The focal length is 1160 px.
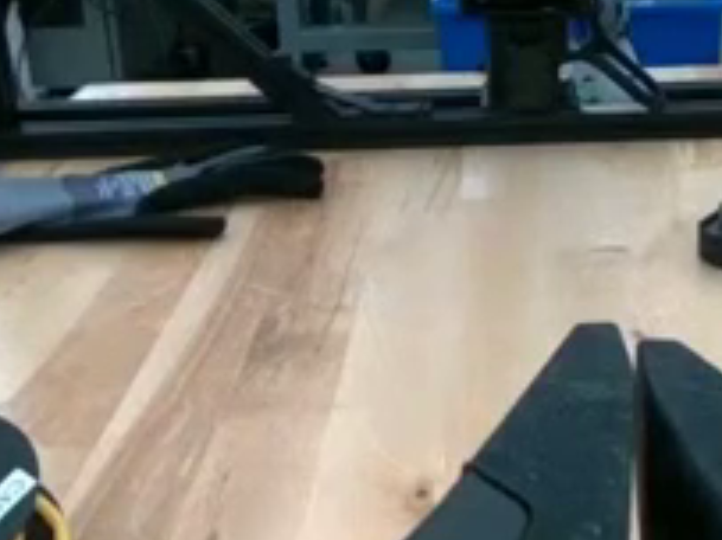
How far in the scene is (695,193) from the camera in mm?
642

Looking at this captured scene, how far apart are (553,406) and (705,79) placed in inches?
30.16

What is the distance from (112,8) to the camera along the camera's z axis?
107.63 inches

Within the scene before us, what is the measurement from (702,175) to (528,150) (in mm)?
117

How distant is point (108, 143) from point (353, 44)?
2.077 meters

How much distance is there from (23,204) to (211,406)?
239mm

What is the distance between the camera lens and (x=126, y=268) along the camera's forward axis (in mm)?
616

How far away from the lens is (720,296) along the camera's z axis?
526 millimetres

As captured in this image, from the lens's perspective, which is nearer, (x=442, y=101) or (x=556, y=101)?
(x=556, y=101)

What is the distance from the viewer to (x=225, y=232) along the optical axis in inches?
25.60

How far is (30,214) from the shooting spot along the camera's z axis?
0.655 m

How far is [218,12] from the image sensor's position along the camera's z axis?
2.460 feet

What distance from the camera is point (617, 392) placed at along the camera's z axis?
89 millimetres

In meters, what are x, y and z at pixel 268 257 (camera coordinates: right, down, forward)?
(-0.045, -0.007, 0.614)

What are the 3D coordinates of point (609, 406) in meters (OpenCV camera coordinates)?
(0.019, 0.010, 0.086)

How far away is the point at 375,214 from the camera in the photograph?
653 mm

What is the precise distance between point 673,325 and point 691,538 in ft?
1.444

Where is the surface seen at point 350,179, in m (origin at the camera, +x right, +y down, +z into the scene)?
(-0.004, -0.056, 0.711)

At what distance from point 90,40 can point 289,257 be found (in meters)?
2.304
